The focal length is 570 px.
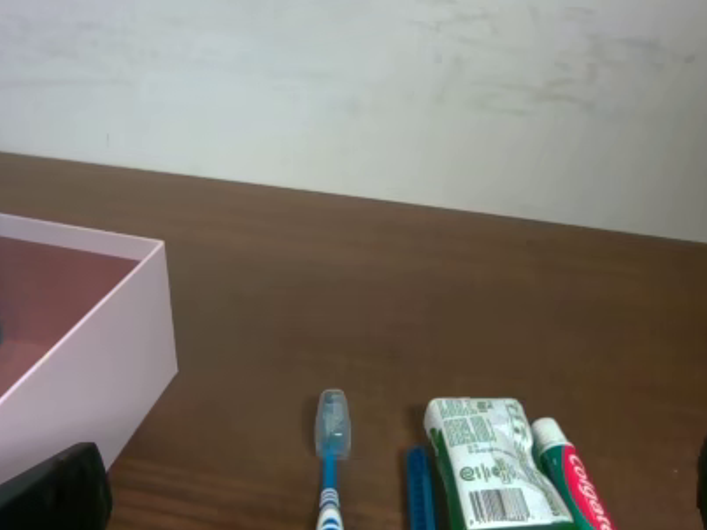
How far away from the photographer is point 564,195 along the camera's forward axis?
0.59 meters

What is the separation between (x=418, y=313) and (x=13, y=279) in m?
0.27

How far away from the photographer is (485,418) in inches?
11.75

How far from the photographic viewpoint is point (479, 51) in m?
0.54

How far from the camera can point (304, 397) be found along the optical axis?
350 mm

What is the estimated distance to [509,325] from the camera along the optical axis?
43.6cm

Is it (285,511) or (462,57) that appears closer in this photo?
(285,511)

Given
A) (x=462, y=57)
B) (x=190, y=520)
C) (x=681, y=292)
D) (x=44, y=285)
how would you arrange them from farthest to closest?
(x=462, y=57) > (x=681, y=292) > (x=44, y=285) > (x=190, y=520)

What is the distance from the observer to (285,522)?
275mm

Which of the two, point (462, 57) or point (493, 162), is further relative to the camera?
point (493, 162)

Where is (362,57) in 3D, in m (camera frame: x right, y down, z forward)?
(0.010, -0.203, 0.554)

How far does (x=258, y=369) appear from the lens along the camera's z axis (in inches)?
14.57

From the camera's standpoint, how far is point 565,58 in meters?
0.53

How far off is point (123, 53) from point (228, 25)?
11.7 centimetres

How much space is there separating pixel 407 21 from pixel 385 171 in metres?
0.15

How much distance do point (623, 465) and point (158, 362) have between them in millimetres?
275

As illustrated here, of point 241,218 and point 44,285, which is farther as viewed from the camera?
point 241,218

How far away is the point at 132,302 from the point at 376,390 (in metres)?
0.16

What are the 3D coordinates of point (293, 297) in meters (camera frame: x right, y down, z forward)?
(-0.045, 0.025, 0.445)

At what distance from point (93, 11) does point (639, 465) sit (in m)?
0.61

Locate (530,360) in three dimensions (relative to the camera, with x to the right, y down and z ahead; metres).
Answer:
(0.126, 0.068, 0.398)

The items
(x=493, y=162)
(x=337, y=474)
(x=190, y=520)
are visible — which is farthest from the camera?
(x=493, y=162)

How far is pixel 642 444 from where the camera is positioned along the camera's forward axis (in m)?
0.34
